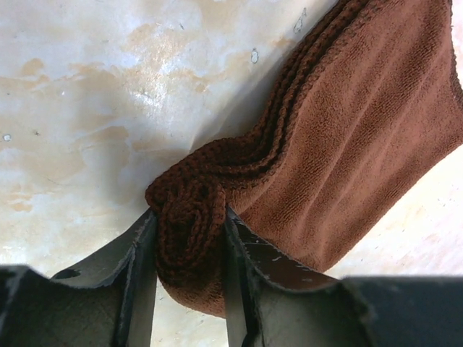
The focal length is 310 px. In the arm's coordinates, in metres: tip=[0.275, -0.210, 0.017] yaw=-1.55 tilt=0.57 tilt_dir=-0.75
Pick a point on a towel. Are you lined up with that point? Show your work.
Towel: at (369, 116)
Going straight down, the gripper lands at: (188, 213)
Offset right in the image ~ 0.102 m
Offset up in the image ~ 0.038 m
Image right, in the arm's axes = (cos(yaw), sin(yaw)) = (cos(-1.55), sin(-1.55)) = (0.021, -1.000)
Image up, in the arm's axes = (-sin(yaw), cos(yaw)) = (1.000, 0.021)
Move = offset right * image right + offset up * image up = 0.102 * (0.021, -1.000) + 0.038 * (1.000, 0.021) = (0.040, -0.101) m
Target = tip + move = (0.275, -0.210) + (0.040, -0.101) = (0.315, -0.311) m
Length of the move = sqrt(0.040**2 + (-0.101)**2) = 0.109 m
Lined up (within 0.02 m)? 0.109 >= 0.02, so no
